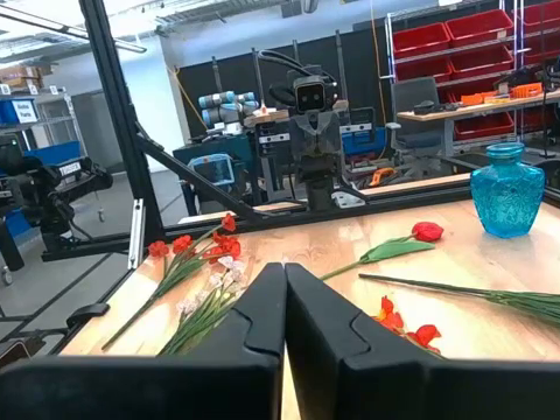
[request] Give an estimate of the distance between the vase at (x=508, y=188) and pixel (x=411, y=79). [feet]
[reply] 13.4
[request] Give the depth of pixel (x=406, y=159) relative to the camera. [feet]
[reply] 12.1
[request] Depth reading at pixel (x=137, y=308)? [feet]
[reply] 1.8
[request] How much further from the camera does pixel (x=455, y=89) appear to be than the vase at (x=508, y=188)? [feet]
[reply] 12.2
